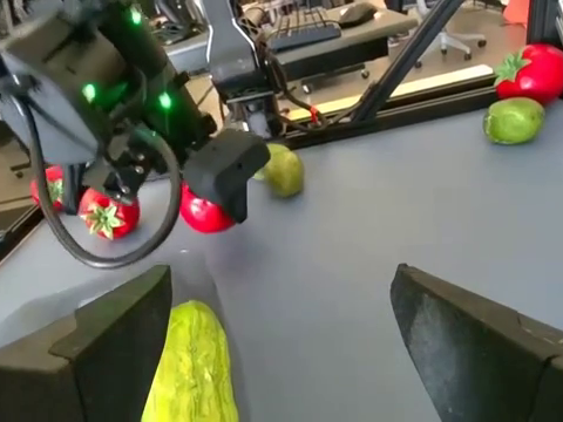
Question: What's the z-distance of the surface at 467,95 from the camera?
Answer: About 20.3 inches

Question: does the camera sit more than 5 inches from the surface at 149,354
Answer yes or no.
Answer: No

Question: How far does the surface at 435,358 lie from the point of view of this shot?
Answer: About 3.5 inches

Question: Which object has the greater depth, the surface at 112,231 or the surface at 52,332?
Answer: The surface at 112,231

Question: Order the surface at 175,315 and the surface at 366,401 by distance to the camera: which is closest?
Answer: The surface at 175,315

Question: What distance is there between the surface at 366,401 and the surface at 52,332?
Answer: About 7.8 inches

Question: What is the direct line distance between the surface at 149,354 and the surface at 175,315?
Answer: About 4.2 inches

